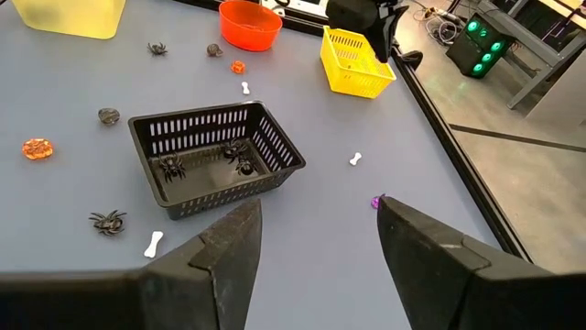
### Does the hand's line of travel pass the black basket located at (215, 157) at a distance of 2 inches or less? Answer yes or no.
no

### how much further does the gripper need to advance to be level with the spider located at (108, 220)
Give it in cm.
14.4 centimeters from the fingertips.

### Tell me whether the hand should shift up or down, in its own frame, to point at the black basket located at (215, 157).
Move the gripper down.

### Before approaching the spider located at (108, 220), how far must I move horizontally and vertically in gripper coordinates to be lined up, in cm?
It's 18.0 centimeters left and 9.0 centimeters down in the gripper's frame.

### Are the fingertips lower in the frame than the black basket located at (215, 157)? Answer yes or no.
Yes.

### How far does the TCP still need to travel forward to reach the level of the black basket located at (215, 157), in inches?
Estimated 9.8 inches.

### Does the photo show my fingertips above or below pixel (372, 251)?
In the photo, the fingertips are above pixel (372, 251).

